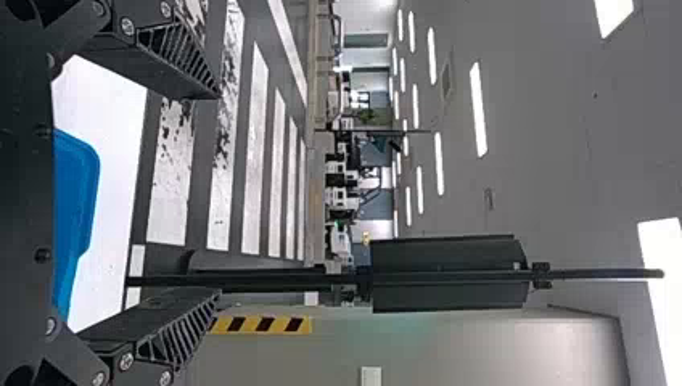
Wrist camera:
The point at column 354, row 190 is how far from the camera? Measure in metres. Roughly is fine. Digits only. -> 10.7
The point at column 438, row 86 or the point at column 309, row 322, farther from camera? -> point at column 438, row 86
The point at column 510, row 68 vs the point at column 579, row 116: is the first one nearer the camera? -> No.
what is distance of the point at column 557, row 328 to the camera
Measure in metres. Roughly is fine. Digits only. -> 2.1
i need the depth for the point at column 161, row 124
Measure in metres. Roughly is fine. Digits only. -> 2.0
How far off is the point at column 354, row 190 from the point at column 309, row 322? Measure in metres. Roughly is fine. Digits only. -> 8.6
